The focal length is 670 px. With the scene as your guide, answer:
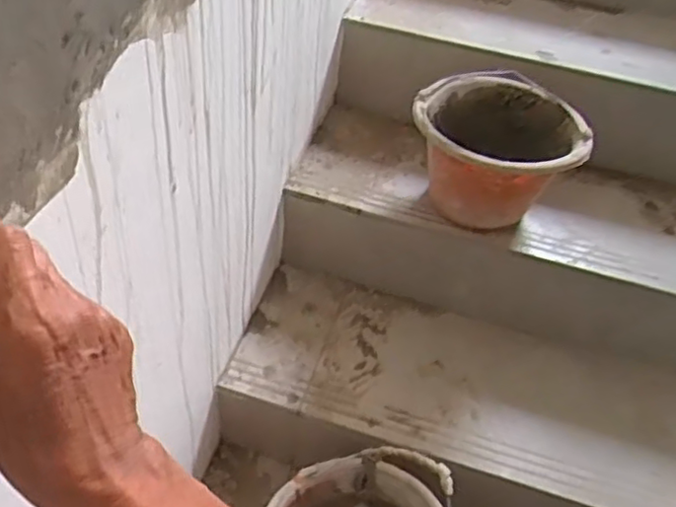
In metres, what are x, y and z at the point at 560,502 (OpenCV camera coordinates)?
(0.300, 0.337, 0.917)

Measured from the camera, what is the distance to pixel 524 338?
3.850ft

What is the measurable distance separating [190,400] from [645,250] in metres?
0.729

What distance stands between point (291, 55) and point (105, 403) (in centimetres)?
69.3

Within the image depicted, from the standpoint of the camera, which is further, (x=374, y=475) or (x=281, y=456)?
(x=281, y=456)

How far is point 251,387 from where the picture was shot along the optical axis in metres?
1.000

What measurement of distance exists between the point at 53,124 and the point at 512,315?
2.904ft

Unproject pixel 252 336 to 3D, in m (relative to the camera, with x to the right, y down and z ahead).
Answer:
(-0.137, 0.133, 1.059)

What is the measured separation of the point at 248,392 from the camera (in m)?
0.996

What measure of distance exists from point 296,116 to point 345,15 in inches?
9.71

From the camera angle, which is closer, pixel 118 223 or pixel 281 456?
pixel 118 223

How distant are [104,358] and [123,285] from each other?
301 millimetres

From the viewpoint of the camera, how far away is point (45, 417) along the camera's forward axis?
28.6 centimetres

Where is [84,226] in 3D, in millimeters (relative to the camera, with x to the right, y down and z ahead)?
(-198, -21, 511)

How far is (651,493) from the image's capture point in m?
0.920

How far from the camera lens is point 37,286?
0.296 meters

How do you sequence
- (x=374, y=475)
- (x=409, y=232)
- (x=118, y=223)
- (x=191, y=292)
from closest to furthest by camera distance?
(x=118, y=223), (x=191, y=292), (x=374, y=475), (x=409, y=232)

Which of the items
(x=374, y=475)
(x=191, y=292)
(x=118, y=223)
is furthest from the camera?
(x=374, y=475)

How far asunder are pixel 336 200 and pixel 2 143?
698 mm

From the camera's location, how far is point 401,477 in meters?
0.939

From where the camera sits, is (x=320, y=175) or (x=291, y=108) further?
(x=320, y=175)

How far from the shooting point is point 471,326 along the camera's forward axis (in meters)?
1.133

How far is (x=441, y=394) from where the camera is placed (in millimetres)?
1031
